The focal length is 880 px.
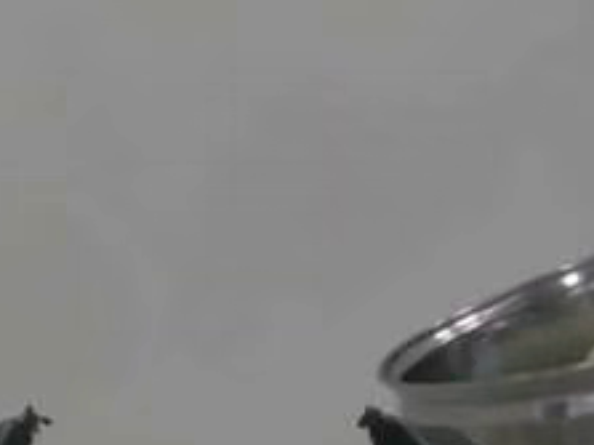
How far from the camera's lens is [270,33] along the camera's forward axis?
27.03 inches

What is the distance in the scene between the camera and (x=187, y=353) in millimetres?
682

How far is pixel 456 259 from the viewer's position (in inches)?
27.90

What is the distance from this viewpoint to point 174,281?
2.229 feet

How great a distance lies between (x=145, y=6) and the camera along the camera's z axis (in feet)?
2.209

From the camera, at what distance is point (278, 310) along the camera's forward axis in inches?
27.20

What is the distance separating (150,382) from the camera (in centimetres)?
67.8

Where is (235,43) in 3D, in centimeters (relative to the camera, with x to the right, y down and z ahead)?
(-5.0, -13.8, 68.3)

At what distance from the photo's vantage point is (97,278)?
0.671m

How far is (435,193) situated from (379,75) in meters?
0.101

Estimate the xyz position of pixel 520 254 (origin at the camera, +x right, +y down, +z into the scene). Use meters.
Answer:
(0.169, 0.025, 0.716)

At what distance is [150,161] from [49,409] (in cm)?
21.0

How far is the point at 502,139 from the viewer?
0.716m

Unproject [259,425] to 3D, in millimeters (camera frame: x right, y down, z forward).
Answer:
(-32, 158, 691)

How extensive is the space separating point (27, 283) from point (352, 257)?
0.834 ft

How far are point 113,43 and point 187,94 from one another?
70 mm

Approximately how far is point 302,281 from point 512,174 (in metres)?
0.184
